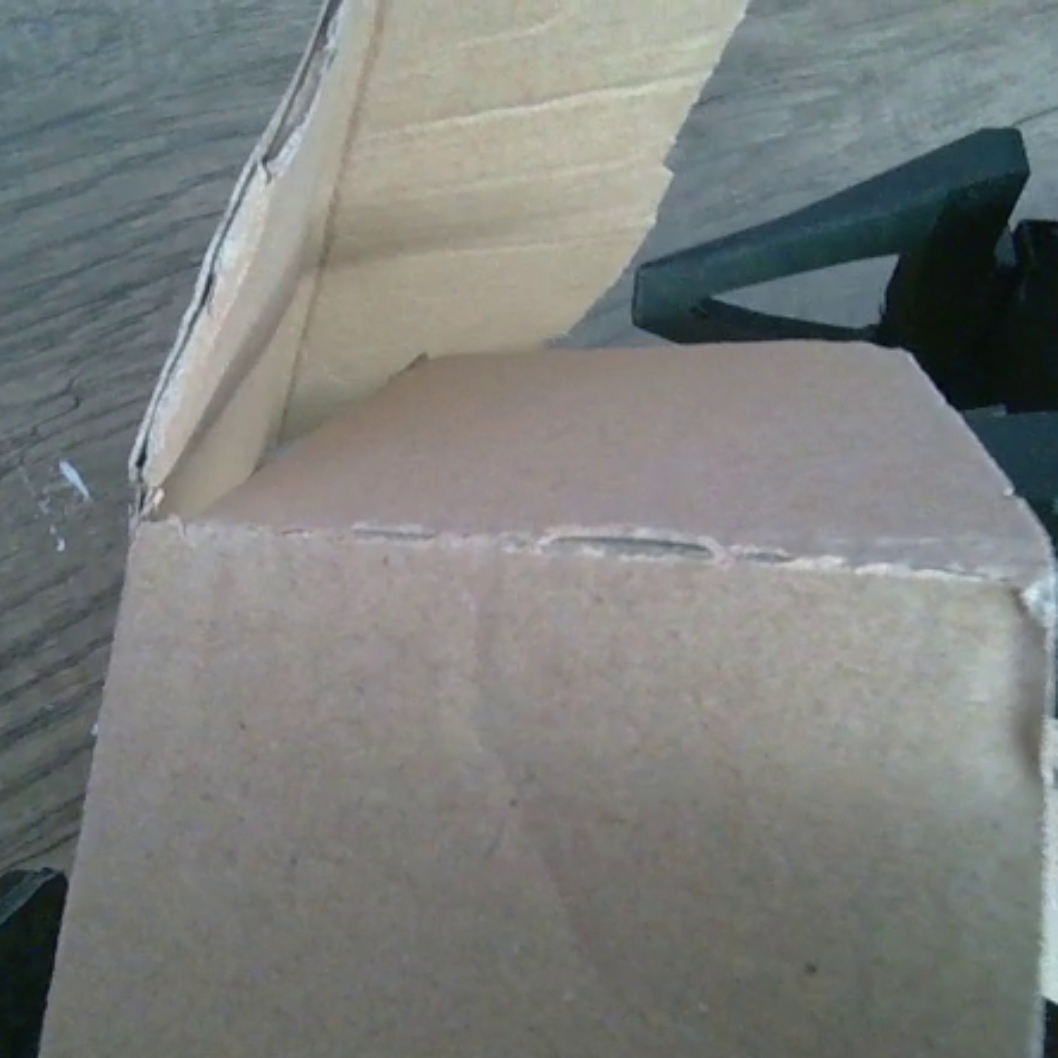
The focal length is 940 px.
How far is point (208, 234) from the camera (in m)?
0.262
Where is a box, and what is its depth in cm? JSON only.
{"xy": [575, 751], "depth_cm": 5.3}
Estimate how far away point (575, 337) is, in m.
0.301
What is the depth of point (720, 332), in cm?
22.0
